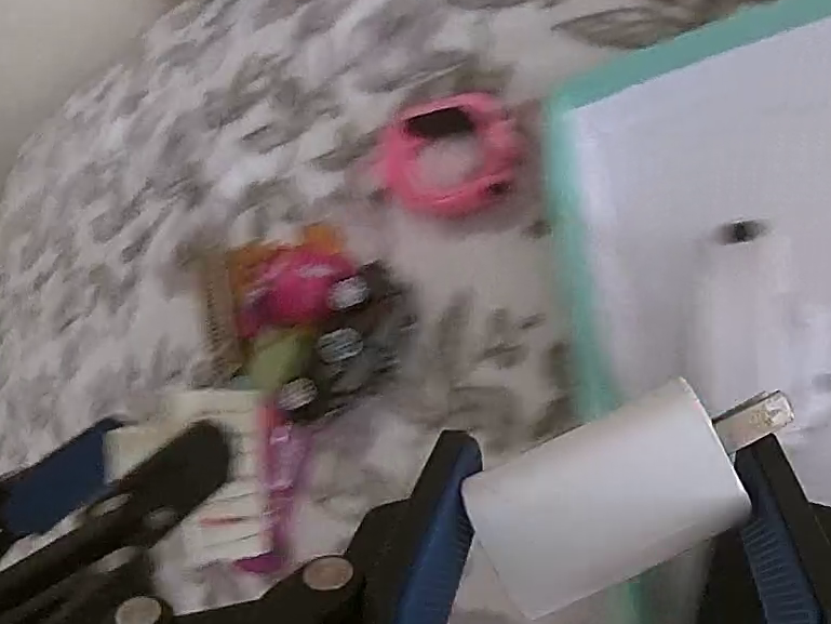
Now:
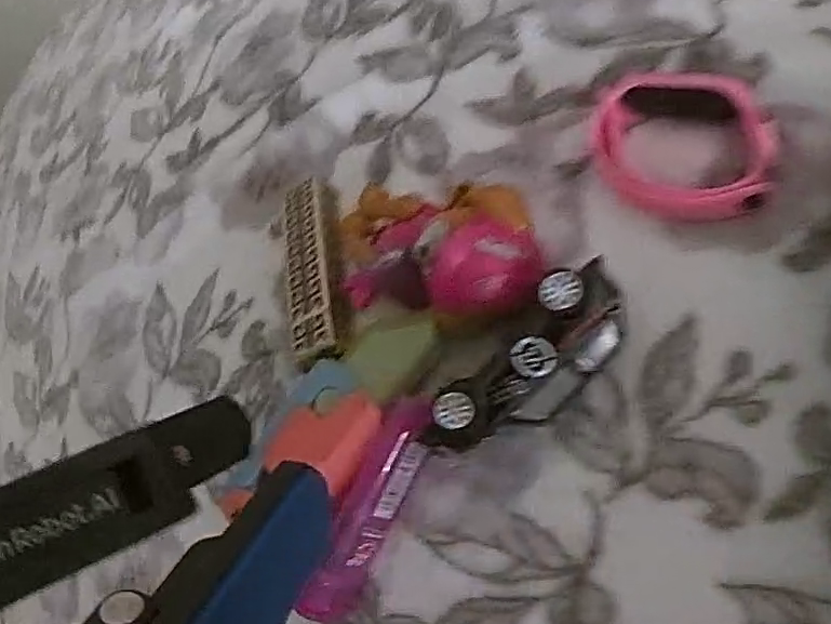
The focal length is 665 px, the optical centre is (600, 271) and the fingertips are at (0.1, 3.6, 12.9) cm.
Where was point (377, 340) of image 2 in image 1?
[264, 356]
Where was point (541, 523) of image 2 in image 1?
[381, 471]
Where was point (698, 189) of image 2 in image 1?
[451, 190]
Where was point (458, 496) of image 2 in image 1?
[331, 460]
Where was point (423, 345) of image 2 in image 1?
[289, 353]
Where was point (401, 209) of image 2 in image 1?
[264, 255]
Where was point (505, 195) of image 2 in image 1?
[322, 228]
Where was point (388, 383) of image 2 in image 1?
[272, 385]
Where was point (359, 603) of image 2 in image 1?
[279, 557]
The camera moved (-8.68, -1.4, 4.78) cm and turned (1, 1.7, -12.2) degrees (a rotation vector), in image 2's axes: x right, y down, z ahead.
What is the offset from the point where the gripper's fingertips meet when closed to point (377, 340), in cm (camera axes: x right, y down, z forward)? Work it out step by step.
Same point in image 1: (264, 356)
Lens distortion: too large to triangulate
Depth ≈ 21.2 cm
Right of the camera ≈ -7.4 cm
Down from the camera ≈ 2.3 cm
From the fingertips = (right, down, depth) - fingertips = (-7.4, 2.3, 21.2) - (0.1, 3.6, 12.9) = (-7.5, -1.3, 8.3) cm
Between the fingers? no
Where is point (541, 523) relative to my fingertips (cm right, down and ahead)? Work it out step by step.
Same point in image 1: (381, 471)
Lens distortion: too large to triangulate
Depth ≈ 18.4 cm
Right of the camera ≈ -1.7 cm
Down from the camera ≈ 7.4 cm
From the fingertips = (right, down, depth) - fingertips = (-1.7, 7.4, 18.4) - (0.1, 3.6, 12.9) = (-1.8, 3.8, 5.5) cm
Between the fingers? no
